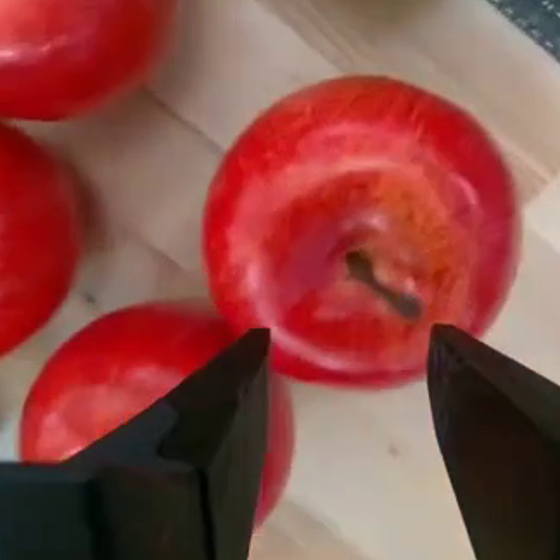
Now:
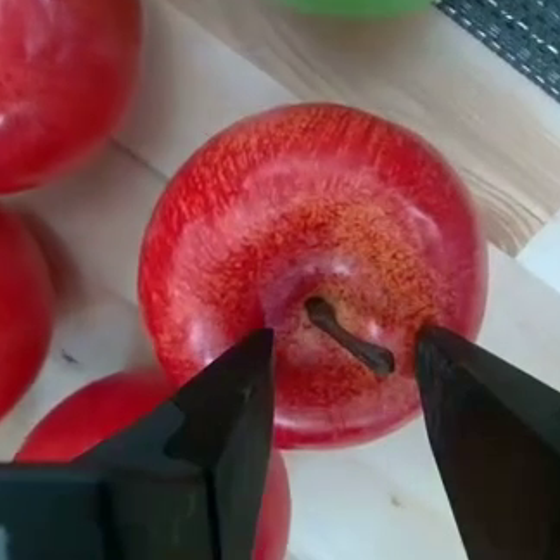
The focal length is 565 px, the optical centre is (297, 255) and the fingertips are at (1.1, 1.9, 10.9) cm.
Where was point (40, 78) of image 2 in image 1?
[87, 9]
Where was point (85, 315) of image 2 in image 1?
[107, 252]
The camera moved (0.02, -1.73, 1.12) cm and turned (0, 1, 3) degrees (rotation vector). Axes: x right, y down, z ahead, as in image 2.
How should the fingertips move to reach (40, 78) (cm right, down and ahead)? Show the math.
Same point in image 1: (87, 9)
Lens distortion: small
Without the rotation = (87, 9) rotated by (0, -1, -3) degrees = (63, 19)
Disparity in y = 19 - 78 = -59 px
Pixels from centre = 19 - 255 = -236 px
Depth = (focal length · move down - pixels from centre · move ahead) / disparity = (565 · (-1.73) - (-236) · 1.12) / (-59) = (-977.45 - (-264.32)) / (-59) = -713.13 / (-59) = 12.1 cm
Right of the camera = (x - centre x) · depth / focal length = (40 - 297) · 12.1 / 565 = -5.5 cm
Down from the camera = (y - centre y) · depth / focal length = (78 - 255) · 12.1 / 565 = -3.8 cm
Offset = (right, down, depth) - fingertips = (-5.5, -3.8, 12.1) - (1.1, 1.9, 10.9) = (-6.6, -5.7, 1.2) cm
Between the fingers? no
